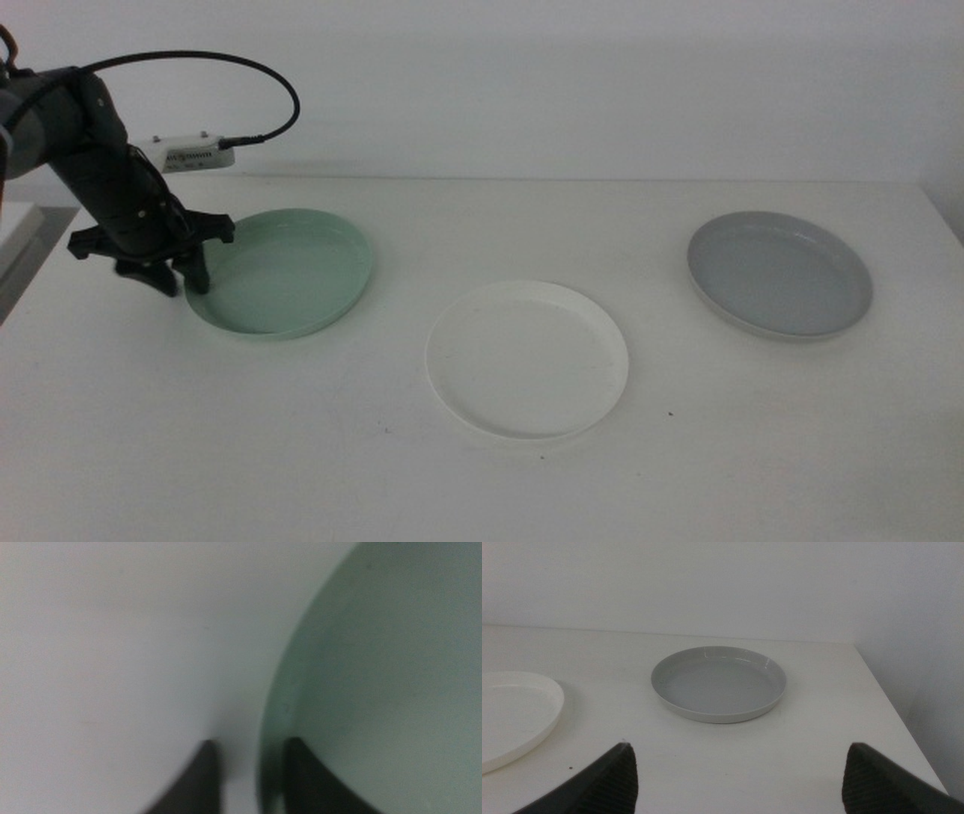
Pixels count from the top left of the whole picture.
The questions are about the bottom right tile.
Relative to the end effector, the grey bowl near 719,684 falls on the left.
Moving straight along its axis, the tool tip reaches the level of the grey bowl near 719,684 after 34.7 cm.
